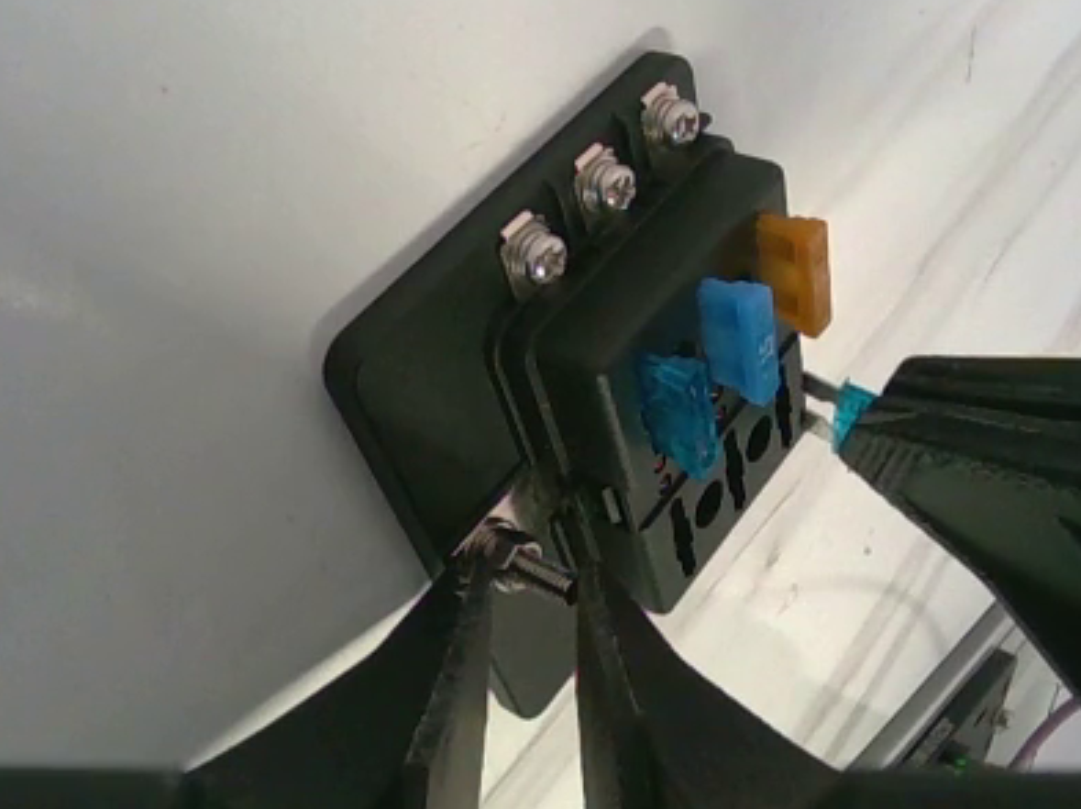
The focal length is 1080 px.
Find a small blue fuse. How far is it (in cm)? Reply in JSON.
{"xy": [735, 309], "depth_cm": 14.4}
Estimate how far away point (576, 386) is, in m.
0.14
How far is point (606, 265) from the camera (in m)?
0.14
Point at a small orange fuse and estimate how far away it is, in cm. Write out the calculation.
Pixel: (790, 240)
Endpoints: (793, 218), (793, 326)
Apparent size = 326 - 218 = 108 px
Actual size ≈ 1.6 cm
Distance = focal length × actual size / apparent size = 1080 × 1.6 / 108 = 16.0 cm
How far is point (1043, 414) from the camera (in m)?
0.14
